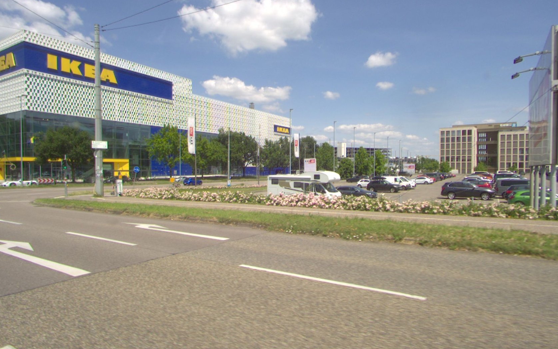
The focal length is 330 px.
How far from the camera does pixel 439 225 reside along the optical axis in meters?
8.67

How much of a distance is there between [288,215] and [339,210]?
3.90 metres

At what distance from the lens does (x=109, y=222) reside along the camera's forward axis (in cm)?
1090

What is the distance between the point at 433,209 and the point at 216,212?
8.00m

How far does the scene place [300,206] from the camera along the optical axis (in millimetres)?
14816

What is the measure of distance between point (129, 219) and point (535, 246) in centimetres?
1172

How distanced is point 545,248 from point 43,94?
92.6 metres

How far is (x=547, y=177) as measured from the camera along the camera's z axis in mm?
12591

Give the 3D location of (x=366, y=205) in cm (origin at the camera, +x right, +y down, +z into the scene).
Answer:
(354, 120, 1324)

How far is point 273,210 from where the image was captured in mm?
12849

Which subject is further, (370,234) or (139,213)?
(139,213)

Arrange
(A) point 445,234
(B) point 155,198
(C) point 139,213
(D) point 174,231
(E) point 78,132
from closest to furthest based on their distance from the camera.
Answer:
(A) point 445,234 → (D) point 174,231 → (C) point 139,213 → (B) point 155,198 → (E) point 78,132

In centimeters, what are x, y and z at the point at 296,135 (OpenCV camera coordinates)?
(389, -869, 7499)

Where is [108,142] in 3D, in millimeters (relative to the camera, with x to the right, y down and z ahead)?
(-12402, -2273, 23780)

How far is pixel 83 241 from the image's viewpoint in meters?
7.65

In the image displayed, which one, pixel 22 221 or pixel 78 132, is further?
pixel 78 132

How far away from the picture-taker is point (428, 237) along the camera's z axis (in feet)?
24.6

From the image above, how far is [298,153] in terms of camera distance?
75338 mm

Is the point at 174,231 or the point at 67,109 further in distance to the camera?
the point at 67,109

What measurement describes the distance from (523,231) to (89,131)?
7651 cm

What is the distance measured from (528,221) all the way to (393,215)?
3.93 meters

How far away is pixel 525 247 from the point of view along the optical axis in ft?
21.4

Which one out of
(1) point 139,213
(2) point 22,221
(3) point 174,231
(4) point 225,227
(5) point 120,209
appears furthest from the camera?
(5) point 120,209
